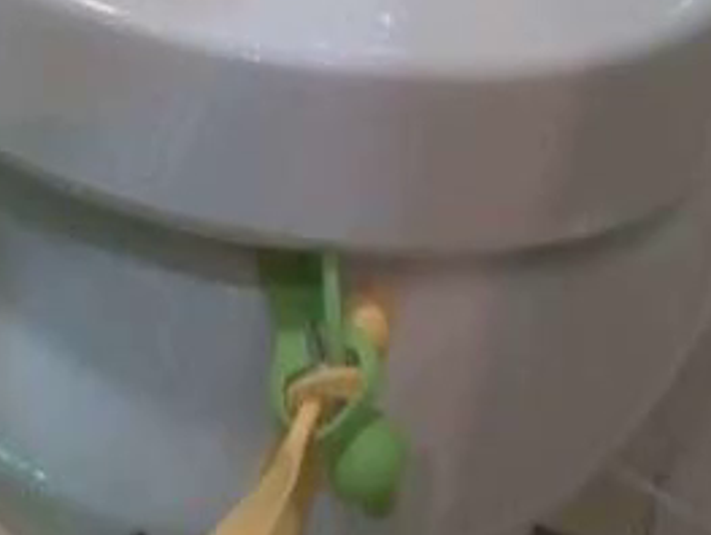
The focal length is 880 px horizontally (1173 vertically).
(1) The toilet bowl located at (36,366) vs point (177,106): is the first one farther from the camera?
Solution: yes
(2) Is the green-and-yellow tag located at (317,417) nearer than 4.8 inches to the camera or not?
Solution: no
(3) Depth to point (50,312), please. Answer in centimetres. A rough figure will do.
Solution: roughly 24 centimetres
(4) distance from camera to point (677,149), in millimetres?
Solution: roughly 251 millimetres
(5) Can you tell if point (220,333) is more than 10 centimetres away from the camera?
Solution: yes
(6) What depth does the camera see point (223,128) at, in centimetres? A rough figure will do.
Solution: roughly 20 centimetres
